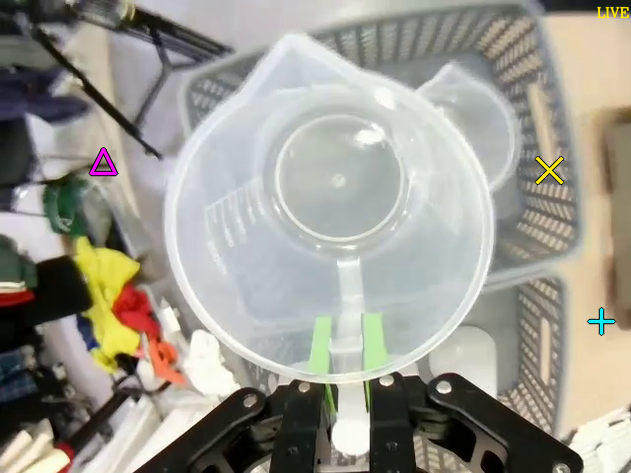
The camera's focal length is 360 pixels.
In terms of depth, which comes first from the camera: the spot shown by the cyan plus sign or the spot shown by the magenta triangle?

spot shown by the cyan plus sign

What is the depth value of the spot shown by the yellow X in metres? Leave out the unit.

0.27

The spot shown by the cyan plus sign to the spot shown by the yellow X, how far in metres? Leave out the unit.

0.27

